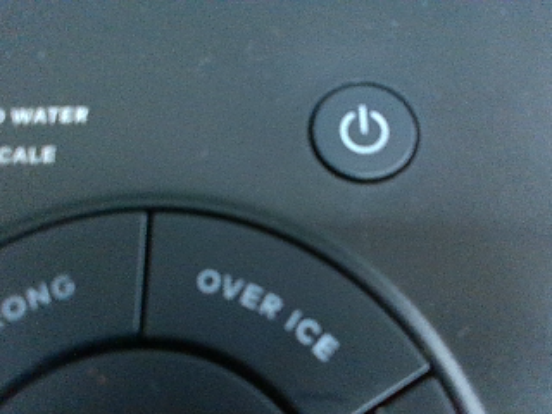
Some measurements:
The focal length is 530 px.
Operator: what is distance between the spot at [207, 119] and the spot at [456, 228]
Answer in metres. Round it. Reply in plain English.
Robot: Roughly 0.03 m.
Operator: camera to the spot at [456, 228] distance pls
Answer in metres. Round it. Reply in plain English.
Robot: I'd say 0.06 m.
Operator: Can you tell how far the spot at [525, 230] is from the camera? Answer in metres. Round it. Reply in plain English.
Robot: The depth is 0.06 m.
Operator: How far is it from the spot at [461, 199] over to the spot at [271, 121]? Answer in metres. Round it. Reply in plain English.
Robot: They're about 0.02 m apart.
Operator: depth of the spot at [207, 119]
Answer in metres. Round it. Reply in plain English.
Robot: Somewhere near 0.06 m.
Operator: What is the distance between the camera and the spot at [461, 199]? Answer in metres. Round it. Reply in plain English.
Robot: Looks like 0.06 m.
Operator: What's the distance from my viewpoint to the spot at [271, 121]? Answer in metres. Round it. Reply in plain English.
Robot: It's about 0.06 m away.
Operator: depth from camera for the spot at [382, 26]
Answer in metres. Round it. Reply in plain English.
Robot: The camera is 0.06 m from the spot at [382, 26].
